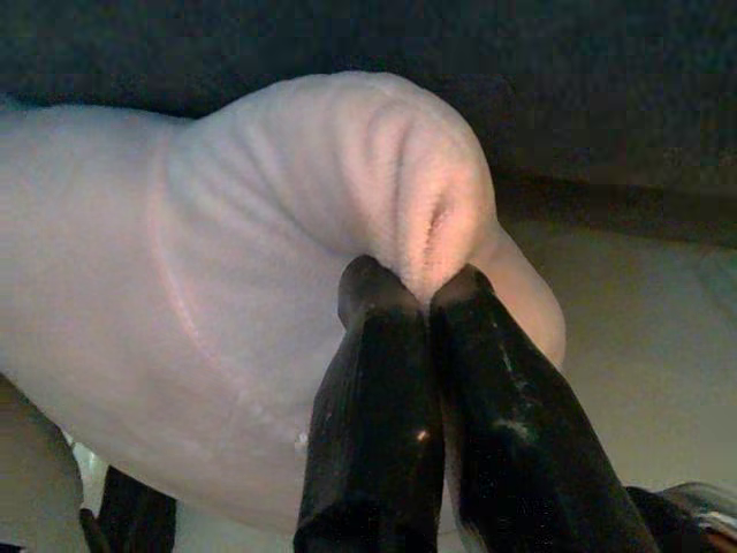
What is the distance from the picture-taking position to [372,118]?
9.1cm

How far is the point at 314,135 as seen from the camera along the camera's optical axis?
0.098 m

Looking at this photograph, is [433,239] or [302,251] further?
[302,251]

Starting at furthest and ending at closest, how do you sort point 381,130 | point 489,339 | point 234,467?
point 234,467 → point 381,130 → point 489,339

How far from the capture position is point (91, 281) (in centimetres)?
14.9

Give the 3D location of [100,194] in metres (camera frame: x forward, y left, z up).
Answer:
(0.145, 0.083, 0.025)

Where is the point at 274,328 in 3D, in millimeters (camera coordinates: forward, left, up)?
(128, 25, -15)

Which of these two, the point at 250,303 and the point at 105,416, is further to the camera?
the point at 105,416

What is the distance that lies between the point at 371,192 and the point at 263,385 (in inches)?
2.82

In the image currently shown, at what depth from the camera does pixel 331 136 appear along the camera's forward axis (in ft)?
0.310

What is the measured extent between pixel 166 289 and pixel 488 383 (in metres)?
0.104

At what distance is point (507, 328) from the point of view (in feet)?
0.224

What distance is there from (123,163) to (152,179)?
0.016m

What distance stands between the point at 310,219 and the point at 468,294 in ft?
0.156

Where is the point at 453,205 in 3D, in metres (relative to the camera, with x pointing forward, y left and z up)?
(0.082, -0.016, 0.012)

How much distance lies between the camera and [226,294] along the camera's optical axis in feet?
0.427

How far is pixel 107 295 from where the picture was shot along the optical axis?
14.7 cm

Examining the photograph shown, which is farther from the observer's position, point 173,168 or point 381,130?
point 173,168

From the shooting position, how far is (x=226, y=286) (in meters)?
0.129

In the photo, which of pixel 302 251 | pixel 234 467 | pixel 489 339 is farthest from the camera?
pixel 234 467

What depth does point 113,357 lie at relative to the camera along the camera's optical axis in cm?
15.4

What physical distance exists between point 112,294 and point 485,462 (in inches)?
5.10

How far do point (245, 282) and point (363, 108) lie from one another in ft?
0.194
